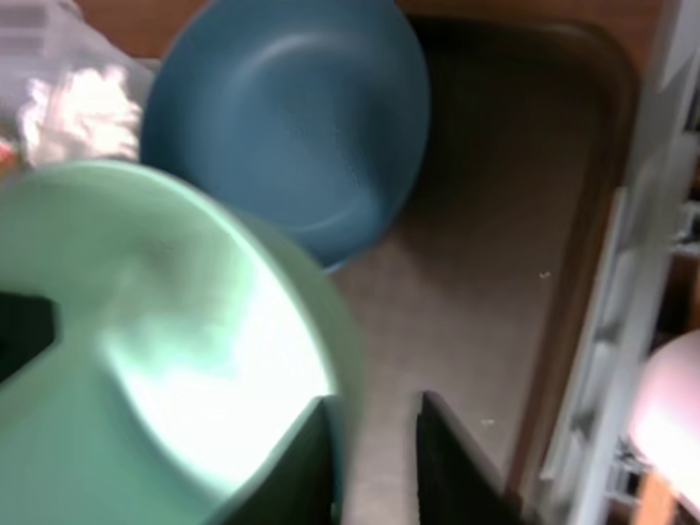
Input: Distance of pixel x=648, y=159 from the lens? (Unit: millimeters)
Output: 196 millimeters
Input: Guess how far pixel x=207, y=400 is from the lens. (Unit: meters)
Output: 0.149 meters
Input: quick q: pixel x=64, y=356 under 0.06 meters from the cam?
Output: nope
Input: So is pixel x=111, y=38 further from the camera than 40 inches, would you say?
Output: nope
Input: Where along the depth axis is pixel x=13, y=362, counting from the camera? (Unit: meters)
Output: 0.137 meters
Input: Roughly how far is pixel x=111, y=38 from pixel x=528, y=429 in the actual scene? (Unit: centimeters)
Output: 45.1 centimeters
